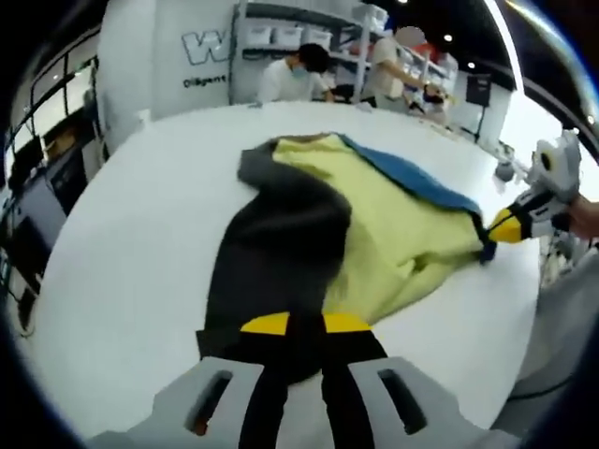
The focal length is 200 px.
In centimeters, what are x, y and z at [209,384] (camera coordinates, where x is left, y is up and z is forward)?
(3.1, -5.3, 4.4)

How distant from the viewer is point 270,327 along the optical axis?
86 mm

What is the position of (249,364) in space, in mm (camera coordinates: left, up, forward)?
(19, -49, 56)

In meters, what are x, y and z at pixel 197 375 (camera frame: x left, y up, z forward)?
(0.035, -0.048, 0.044)

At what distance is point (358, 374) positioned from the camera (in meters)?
0.050

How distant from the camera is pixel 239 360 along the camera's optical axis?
0.196 feet

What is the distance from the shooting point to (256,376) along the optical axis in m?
0.050

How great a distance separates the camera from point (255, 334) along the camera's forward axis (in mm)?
79

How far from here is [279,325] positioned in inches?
3.49

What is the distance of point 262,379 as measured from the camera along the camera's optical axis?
0.051 m

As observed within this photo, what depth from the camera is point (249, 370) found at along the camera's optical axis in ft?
0.170

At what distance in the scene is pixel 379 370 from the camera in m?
0.051
